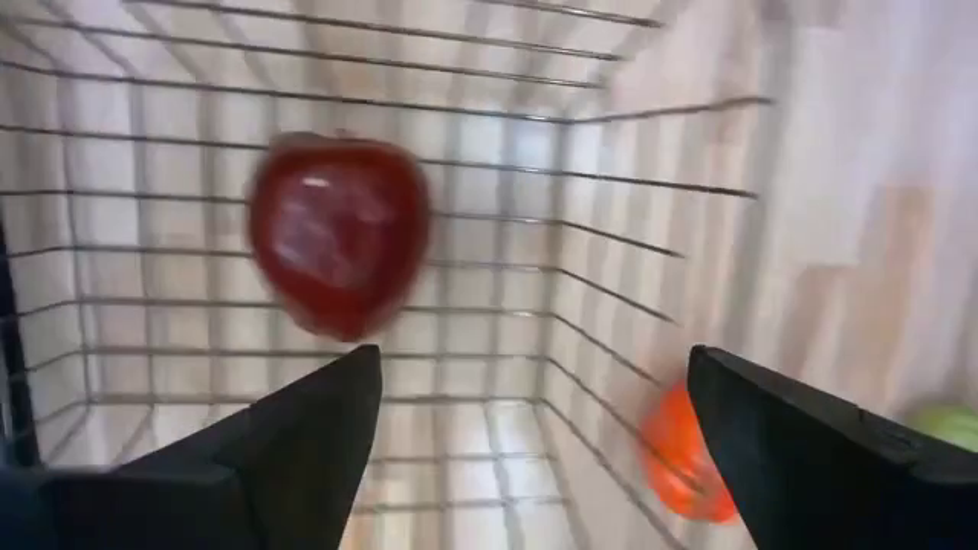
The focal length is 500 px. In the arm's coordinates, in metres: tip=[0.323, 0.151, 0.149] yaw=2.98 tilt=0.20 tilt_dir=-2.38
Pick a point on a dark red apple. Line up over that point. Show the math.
Dark red apple: pixel (336, 229)
Spot straight below the gripper: (478, 261)
Gap right in the image ~ -0.057 m
Gap up in the image ~ 0.024 m
Image right, in the arm's axes = (cos(yaw), sin(yaw)) = (cos(2.98), sin(2.98)) = (-0.987, 0.161)
Image up, in the arm's axes = (-sin(yaw), cos(yaw)) = (-0.161, -0.987)
Move = gap right * image right + gap up * image up = -0.057 * (-0.987, 0.161) + 0.024 * (-0.161, -0.987) = (0.052, -0.033) m
Goal = tip + move = (0.323, 0.151) + (0.052, -0.033) = (0.375, 0.118) m
Distance to move = sqrt(0.052**2 + (-0.033)**2) = 0.062 m
Lined up already (within 0.02 m)? 0.062 >= 0.02, so no
